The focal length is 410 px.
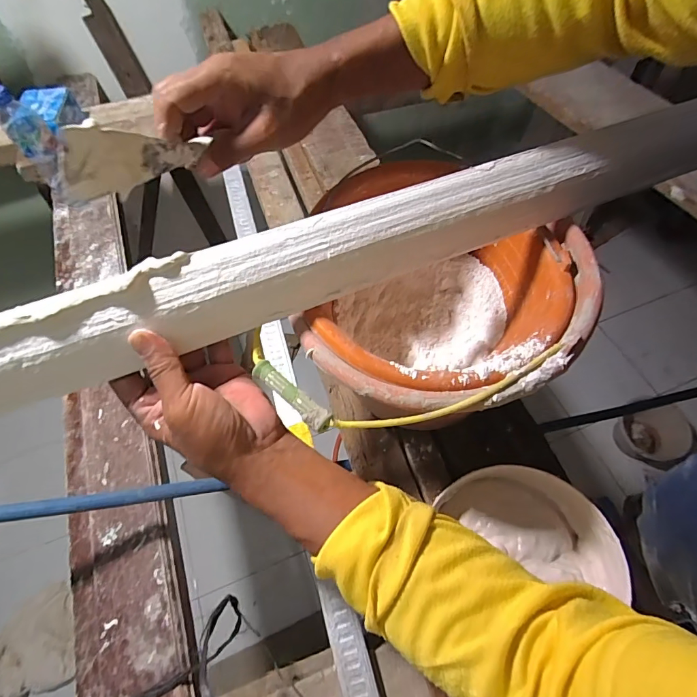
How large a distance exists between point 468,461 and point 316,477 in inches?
9.51

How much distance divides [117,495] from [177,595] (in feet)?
0.50

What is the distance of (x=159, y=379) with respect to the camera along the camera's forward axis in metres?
0.29

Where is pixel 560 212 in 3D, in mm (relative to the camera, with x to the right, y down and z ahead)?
(205, -131, 400)

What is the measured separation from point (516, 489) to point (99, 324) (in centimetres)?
41.3

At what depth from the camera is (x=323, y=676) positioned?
0.43m

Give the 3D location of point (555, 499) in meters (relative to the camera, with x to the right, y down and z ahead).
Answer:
(0.215, 0.157, 0.429)

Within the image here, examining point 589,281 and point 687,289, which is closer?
point 589,281

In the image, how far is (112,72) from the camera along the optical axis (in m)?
1.09

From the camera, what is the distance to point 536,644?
0.25m

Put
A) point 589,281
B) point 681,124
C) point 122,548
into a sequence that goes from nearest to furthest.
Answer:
point 589,281, point 681,124, point 122,548

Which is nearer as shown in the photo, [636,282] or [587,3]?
[587,3]

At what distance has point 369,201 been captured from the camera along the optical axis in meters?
0.33

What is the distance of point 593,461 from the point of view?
5.576 ft

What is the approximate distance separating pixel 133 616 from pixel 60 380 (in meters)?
0.37

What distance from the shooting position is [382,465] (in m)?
0.49

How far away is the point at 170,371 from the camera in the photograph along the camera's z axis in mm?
295

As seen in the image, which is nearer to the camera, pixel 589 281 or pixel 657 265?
pixel 589 281

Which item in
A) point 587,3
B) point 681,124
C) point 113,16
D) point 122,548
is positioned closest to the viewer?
point 587,3

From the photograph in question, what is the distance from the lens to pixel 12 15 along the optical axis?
0.99 metres

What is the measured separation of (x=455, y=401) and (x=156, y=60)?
53.04 inches

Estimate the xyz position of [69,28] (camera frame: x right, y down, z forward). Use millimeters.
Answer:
(-719, -822, 1063)

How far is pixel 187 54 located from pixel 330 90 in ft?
3.72
